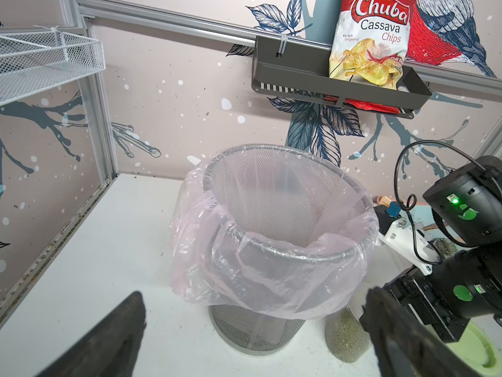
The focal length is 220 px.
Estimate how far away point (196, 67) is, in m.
0.60
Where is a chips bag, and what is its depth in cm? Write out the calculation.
Location: (370, 42)
Endpoints: (336, 26), (408, 40)
Apparent size = √((408 − 336)² + (40 − 26)²) = 73 px
Real size ≈ 16.1 cm
Distance from the camera = focal length × real size / apparent size = 220 × 16.1 / 73 = 48.5 cm
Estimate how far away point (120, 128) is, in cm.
66.9
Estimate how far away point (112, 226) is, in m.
0.54
